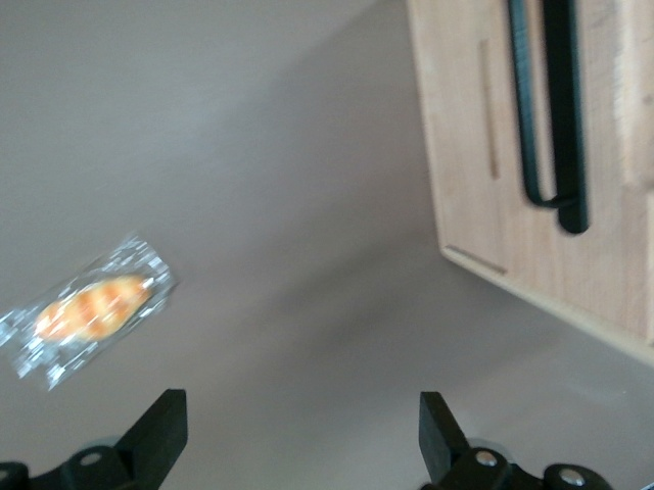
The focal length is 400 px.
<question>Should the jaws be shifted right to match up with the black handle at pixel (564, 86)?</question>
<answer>yes</answer>
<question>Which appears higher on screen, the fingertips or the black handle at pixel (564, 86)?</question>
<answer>the black handle at pixel (564, 86)</answer>
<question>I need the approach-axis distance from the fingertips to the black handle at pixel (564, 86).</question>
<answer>0.116 metres</answer>
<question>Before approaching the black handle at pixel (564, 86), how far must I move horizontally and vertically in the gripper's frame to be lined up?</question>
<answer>right 0.165 metres, up 0.142 metres</answer>
